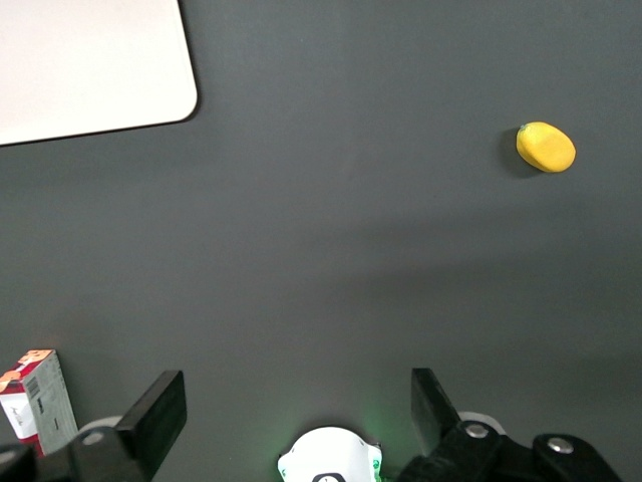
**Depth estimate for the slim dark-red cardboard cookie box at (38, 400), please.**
About 573 millimetres from the camera.

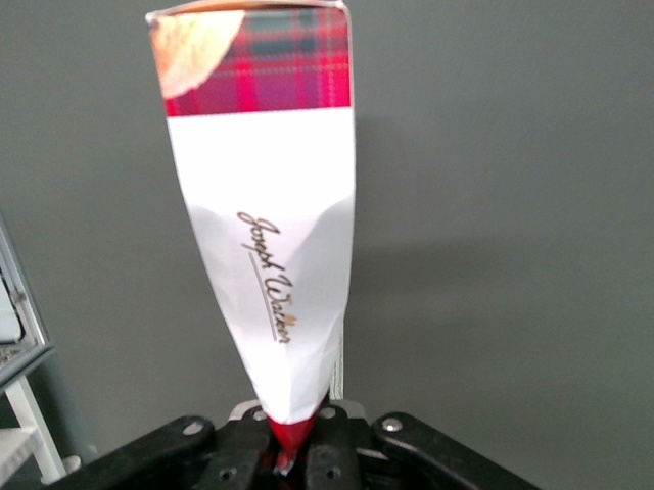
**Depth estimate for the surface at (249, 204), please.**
About 77 millimetres from the camera.

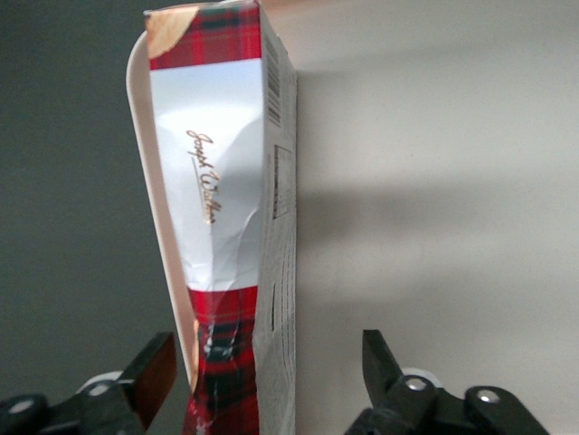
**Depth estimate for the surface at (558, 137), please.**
About 180 millimetres from the camera.

